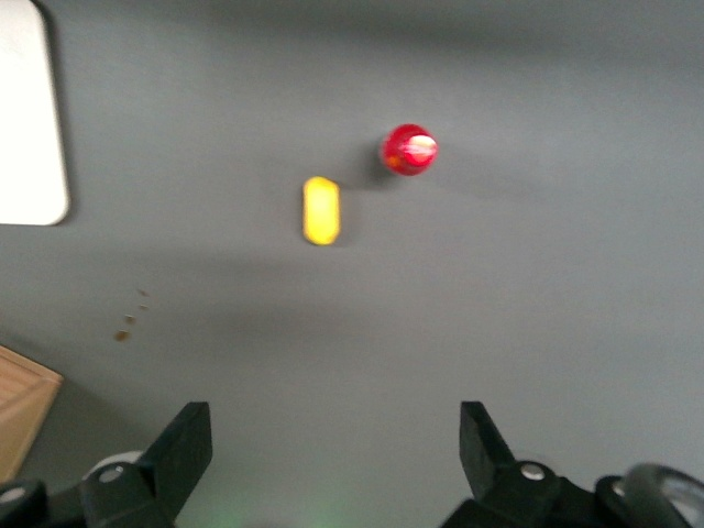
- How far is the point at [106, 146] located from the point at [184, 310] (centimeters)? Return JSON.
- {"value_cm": 22.5}
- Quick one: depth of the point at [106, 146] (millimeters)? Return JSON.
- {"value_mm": 512}
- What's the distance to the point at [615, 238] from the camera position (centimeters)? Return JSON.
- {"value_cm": 55.2}
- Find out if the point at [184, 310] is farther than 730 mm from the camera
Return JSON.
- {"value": false}
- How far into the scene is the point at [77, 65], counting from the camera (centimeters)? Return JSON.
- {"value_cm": 48.9}
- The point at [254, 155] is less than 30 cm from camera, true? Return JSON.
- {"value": false}
